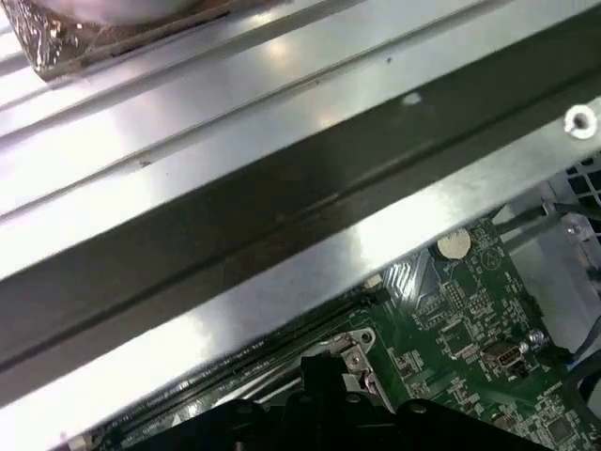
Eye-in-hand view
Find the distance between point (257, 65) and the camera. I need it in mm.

221

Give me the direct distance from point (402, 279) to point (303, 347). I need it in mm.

65

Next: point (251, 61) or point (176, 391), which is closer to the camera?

point (176, 391)

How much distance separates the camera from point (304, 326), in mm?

194

